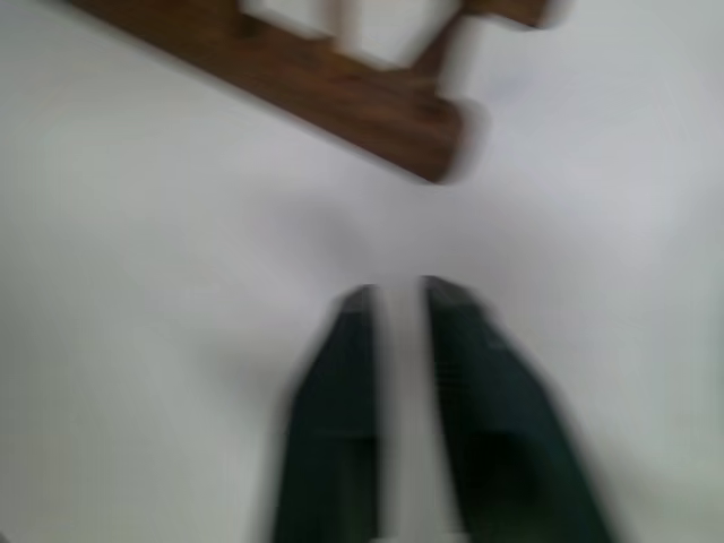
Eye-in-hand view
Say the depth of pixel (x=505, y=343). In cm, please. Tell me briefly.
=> Along the camera's viewing axis, pixel (x=505, y=343) is 7.3 cm out.
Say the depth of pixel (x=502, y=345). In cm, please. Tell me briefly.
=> Along the camera's viewing axis, pixel (x=502, y=345) is 7.2 cm out.
